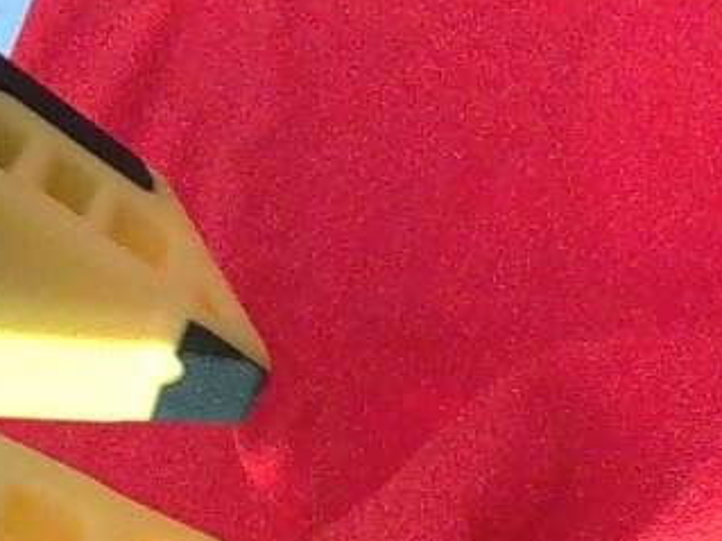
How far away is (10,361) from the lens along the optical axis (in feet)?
0.47

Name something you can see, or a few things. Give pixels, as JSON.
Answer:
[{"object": "red cloth", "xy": [413, 528]}]

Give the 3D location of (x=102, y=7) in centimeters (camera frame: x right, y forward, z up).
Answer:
(-8.1, 29.6, 8.4)

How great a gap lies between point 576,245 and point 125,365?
88mm

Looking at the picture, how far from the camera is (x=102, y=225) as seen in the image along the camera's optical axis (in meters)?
0.14

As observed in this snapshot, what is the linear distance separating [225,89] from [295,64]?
2.3 cm

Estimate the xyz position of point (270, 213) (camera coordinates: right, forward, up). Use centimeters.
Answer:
(-2.2, 22.6, 1.4)

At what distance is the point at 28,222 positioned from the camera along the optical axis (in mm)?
127

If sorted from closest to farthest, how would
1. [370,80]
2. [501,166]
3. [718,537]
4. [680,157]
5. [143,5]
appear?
[718,537]
[680,157]
[501,166]
[370,80]
[143,5]

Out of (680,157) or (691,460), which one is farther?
(680,157)

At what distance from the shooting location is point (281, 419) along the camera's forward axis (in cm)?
20.1

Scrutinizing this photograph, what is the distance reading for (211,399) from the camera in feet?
0.47

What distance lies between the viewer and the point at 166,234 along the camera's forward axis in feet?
0.46

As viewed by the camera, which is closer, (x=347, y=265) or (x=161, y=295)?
(x=161, y=295)

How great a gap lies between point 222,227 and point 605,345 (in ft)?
0.37

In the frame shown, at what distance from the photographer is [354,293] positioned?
0.663ft

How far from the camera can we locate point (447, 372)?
182 millimetres
